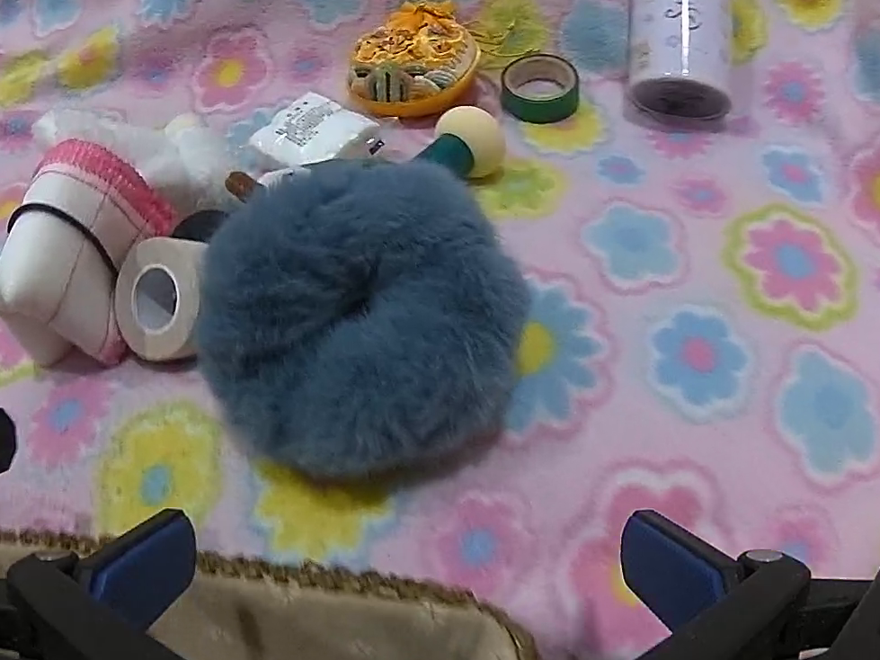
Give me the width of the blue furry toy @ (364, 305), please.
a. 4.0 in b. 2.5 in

a

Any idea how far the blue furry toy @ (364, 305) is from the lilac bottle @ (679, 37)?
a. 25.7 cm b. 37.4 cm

a

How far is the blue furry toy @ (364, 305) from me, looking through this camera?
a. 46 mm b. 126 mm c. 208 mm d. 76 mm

c

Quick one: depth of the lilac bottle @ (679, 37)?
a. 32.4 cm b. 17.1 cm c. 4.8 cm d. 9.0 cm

a

